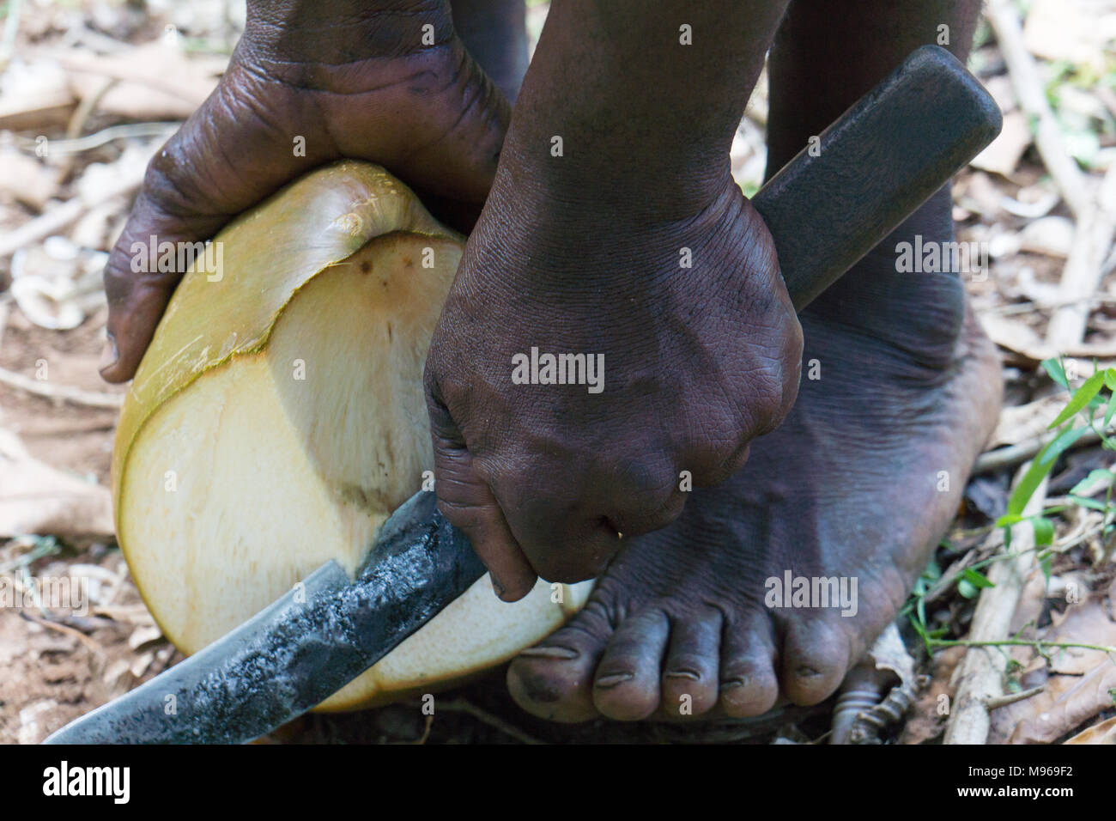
Query: Along the viewing direction, how far away is the machete at (441,556)? (in centimeters) Return JSON.
Result: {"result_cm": 50.8}
Query: what is distance of the husked coconut at (300,424) to the camera
(in centimeters) Return JSON.
Result: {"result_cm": 55.2}
